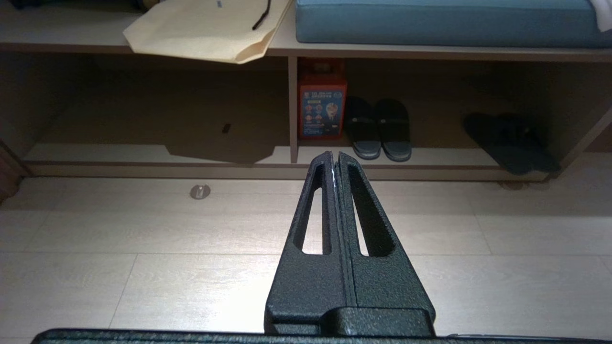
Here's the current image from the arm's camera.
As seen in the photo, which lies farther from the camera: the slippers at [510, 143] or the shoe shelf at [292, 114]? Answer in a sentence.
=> From the camera's viewpoint, the farther of the slippers at [510, 143] and the shoe shelf at [292, 114] is the slippers.
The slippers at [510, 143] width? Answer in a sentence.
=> The breadth of the slippers at [510, 143] is about 0.262 m.
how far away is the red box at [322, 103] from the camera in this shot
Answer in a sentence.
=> The range from the camera to the red box at [322, 103] is 0.887 m.
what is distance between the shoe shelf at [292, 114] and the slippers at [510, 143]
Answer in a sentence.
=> The real-world distance between the shoe shelf at [292, 114] and the slippers at [510, 143] is approximately 0.687 m.
